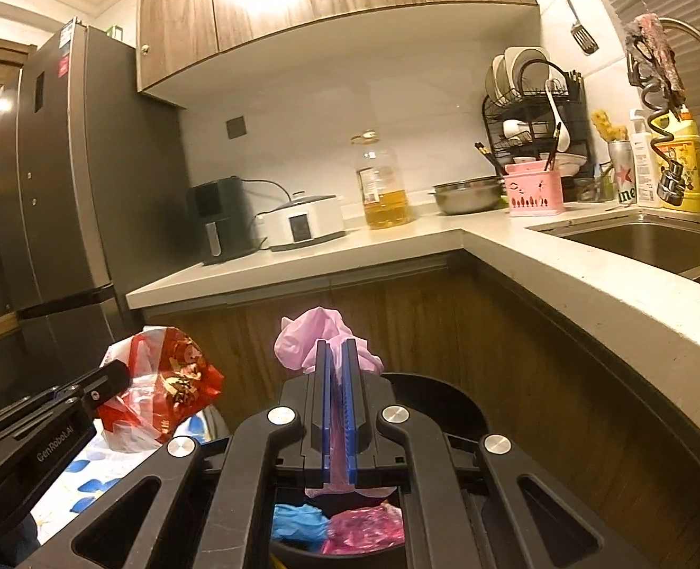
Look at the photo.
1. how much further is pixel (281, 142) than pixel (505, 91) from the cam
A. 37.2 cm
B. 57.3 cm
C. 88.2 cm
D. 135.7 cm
A.
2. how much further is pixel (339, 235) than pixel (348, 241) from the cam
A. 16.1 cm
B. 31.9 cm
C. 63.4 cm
A.
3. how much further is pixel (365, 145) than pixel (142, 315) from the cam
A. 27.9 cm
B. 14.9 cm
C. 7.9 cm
B.
